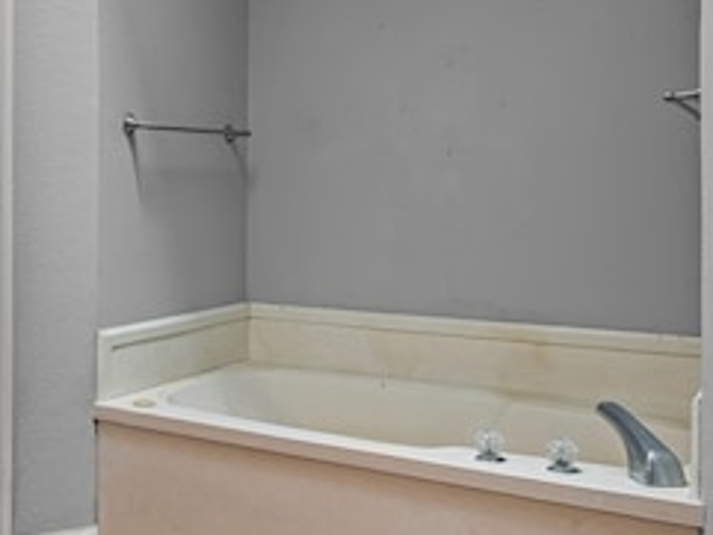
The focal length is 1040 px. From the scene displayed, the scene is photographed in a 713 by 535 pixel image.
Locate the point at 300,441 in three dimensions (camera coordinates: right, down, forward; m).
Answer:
(-0.15, 0.42, 2.58)

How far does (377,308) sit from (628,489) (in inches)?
53.9

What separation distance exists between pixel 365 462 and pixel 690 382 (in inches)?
42.0

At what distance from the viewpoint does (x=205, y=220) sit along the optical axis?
341 cm

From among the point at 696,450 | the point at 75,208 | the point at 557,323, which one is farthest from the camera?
the point at 557,323

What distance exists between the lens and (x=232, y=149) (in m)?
3.58

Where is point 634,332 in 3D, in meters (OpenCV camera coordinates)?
(0.76, 0.17, 3.18)

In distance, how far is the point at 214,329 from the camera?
345 centimetres

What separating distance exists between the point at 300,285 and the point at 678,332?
118 centimetres

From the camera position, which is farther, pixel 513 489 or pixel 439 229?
pixel 439 229

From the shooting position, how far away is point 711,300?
2108 millimetres

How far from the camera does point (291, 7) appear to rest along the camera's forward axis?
3569mm

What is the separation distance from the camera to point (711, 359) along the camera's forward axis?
2121 millimetres

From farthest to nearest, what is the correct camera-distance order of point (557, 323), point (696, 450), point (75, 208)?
1. point (557, 323)
2. point (75, 208)
3. point (696, 450)

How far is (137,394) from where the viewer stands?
117 inches

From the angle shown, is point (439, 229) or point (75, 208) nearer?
point (75, 208)

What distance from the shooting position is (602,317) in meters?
3.22

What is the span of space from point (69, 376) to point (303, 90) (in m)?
1.34

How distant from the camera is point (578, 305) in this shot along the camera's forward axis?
10.7 ft

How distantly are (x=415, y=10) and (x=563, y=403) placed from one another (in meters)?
1.29

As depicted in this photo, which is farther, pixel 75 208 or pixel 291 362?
pixel 291 362

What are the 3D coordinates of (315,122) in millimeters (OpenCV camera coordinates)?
(-147, -497, 3565)

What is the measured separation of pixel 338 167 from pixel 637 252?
0.96 m
